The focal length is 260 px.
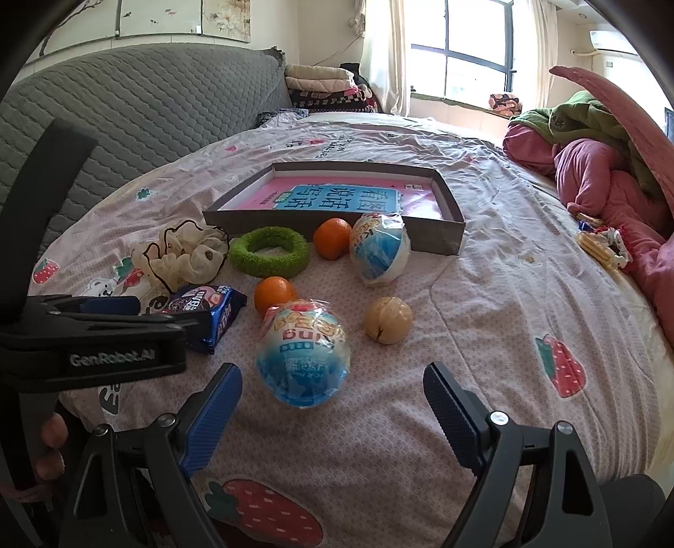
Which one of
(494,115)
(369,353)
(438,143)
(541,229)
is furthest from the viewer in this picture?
(494,115)

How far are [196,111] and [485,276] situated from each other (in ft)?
3.822

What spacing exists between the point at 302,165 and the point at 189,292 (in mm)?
342

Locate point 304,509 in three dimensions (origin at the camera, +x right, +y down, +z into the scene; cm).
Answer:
(-1.7, 11.8, 10.6)

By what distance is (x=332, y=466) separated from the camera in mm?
118

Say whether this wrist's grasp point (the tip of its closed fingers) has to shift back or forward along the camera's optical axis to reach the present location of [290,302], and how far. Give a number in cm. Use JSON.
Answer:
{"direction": "forward", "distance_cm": 2.0}

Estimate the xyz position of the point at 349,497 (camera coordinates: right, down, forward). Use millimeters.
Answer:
(8, 108, 107)

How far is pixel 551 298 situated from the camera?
0.200 metres

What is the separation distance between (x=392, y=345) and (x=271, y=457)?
10.8cm

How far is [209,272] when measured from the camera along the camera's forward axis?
213mm

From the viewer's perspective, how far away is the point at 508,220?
32.7 centimetres

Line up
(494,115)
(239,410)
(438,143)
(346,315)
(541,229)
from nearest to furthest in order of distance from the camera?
(239,410), (346,315), (541,229), (438,143), (494,115)

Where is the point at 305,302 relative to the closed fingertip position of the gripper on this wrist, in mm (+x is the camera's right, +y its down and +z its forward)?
(-18, -32, 17)

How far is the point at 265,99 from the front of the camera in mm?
1208

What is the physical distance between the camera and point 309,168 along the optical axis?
1.425 feet

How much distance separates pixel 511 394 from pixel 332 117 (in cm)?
153.8

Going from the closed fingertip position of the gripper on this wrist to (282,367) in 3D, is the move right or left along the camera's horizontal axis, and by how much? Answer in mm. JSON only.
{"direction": "left", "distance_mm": 25}

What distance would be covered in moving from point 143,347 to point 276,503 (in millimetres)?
111

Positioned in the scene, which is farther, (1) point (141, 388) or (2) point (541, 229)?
(2) point (541, 229)

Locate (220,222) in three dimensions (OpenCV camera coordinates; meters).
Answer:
(-0.138, -0.087, 0.282)

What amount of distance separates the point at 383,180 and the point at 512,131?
79.4cm

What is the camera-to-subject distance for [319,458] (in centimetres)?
12.1

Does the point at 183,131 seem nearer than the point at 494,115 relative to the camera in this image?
Yes

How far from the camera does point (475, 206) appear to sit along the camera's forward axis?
34.8 cm

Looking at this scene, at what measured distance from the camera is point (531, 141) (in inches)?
23.62

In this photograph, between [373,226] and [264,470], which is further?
[373,226]

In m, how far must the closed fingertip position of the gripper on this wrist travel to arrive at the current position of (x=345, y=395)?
0.030
